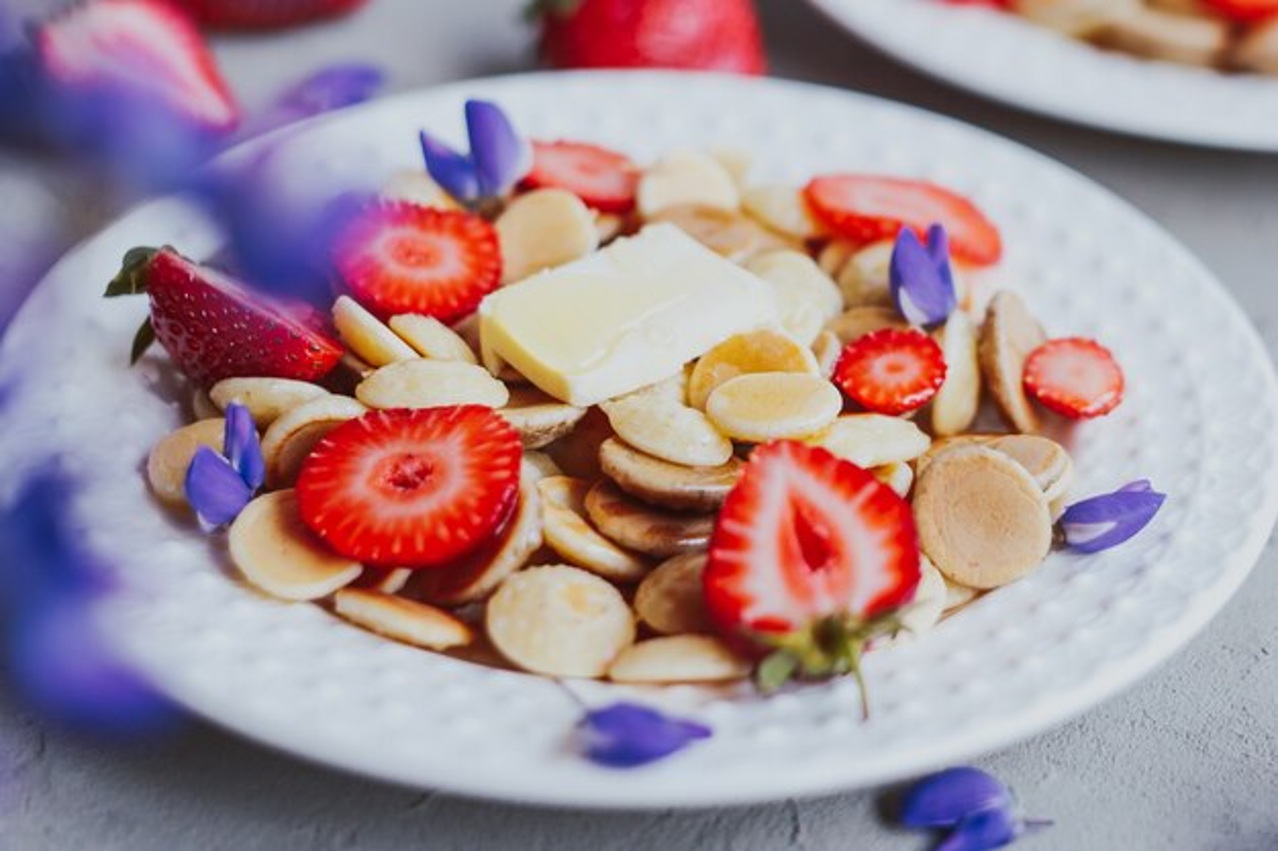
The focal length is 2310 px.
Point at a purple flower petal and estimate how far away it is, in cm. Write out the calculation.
Position in the image: (635, 735)
Endpoints: (580, 735), (709, 733)
Size in pixels = √((709 - 580)² + (735 - 733)²) = 129 px
Actual size ≈ 1.6 cm
Depth = focal length × actual size / size in pixels = 2310 × 1.6 / 129 = 28.7 cm
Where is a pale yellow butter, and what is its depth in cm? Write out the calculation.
Position in the image: (621, 315)
Endpoints: (482, 347), (768, 284)
Size in pixels = √((768 - 482)² + (347 - 284)²) = 293 px
Actual size ≈ 4.5 cm
Depth = focal length × actual size / size in pixels = 2310 × 4.5 / 293 = 35.5 cm
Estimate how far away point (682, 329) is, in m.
0.355
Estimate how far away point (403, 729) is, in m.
0.296
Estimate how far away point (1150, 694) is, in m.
0.346
